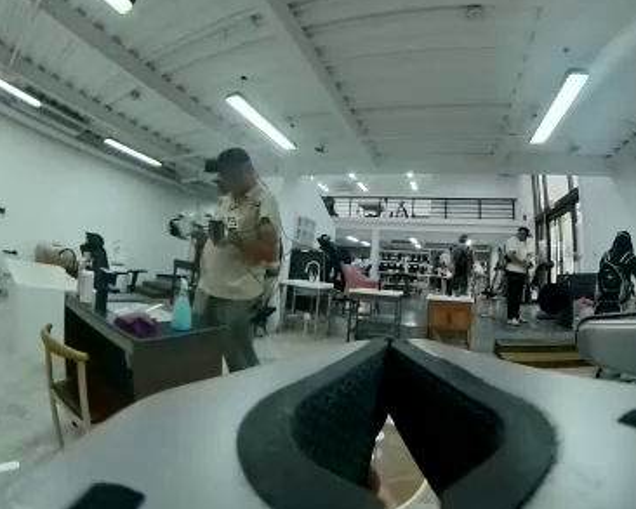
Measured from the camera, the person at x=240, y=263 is 1461 millimetres away.
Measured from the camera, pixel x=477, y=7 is 1047 millimetres away.
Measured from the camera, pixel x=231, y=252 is 1447 millimetres away.
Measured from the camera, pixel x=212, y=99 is 2848 millimetres away.
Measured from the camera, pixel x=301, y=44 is 1658 millimetres away.
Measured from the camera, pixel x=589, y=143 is 2023 millimetres away.
